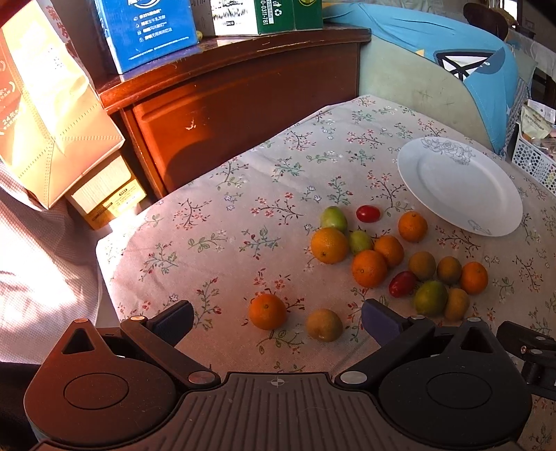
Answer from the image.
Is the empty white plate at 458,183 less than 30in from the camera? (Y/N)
Y
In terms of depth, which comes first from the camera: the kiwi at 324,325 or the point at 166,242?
kiwi at 324,325
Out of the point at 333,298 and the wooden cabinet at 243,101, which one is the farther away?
wooden cabinet at 243,101
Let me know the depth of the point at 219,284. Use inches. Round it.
9
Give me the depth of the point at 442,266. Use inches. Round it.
8
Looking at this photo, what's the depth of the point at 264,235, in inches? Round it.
11
